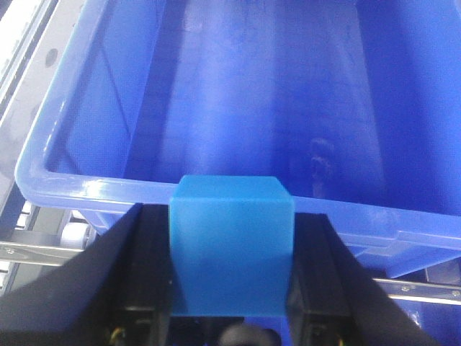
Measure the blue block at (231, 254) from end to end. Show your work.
Real span ≈ 4.3 cm
Opposite edges: (231, 176), (231, 315)
Apparent span = 315 − 176 = 139 px
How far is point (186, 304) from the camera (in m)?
0.102
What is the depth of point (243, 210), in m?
0.095
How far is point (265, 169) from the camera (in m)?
0.421
